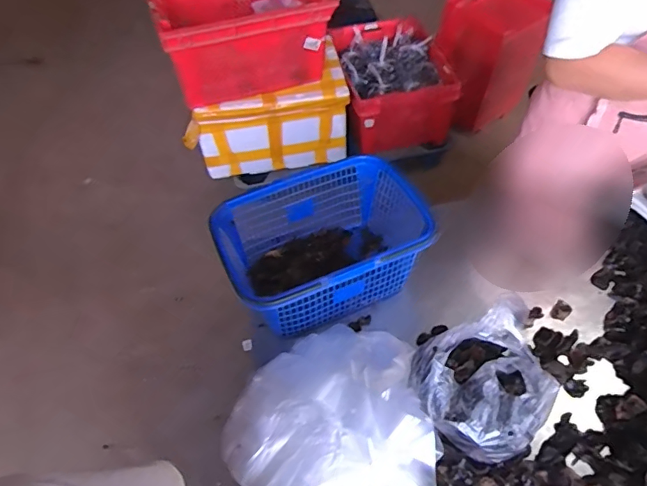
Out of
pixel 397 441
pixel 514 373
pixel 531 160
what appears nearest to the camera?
pixel 397 441

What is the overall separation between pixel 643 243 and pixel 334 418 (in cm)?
68.8

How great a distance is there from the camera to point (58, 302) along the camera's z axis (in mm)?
1827

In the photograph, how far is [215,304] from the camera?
1.81 meters

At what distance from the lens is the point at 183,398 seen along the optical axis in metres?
1.62

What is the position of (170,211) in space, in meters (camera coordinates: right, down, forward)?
(-0.646, -0.131, 2.045)

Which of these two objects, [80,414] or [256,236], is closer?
[256,236]

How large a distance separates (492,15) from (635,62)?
1537 millimetres

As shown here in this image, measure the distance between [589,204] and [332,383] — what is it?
0.65 m

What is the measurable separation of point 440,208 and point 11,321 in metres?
1.62

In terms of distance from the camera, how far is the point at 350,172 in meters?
0.91

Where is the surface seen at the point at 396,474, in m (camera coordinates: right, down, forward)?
(0.097, 0.309, 0.646)

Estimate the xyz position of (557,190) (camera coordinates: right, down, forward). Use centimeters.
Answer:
(48.0, -10.7, 99.3)

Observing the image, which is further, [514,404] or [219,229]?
[219,229]

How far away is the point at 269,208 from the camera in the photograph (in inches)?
35.42

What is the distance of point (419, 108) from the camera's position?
2024mm

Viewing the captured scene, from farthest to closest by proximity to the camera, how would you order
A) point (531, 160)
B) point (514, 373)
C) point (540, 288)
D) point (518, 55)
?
point (518, 55), point (531, 160), point (540, 288), point (514, 373)

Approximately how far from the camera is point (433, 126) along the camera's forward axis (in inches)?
82.06

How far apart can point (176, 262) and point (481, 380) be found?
1.47 meters

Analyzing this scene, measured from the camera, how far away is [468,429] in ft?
2.19

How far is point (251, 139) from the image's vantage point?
6.484 feet

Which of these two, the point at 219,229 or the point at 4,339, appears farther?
the point at 4,339

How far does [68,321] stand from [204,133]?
872 mm
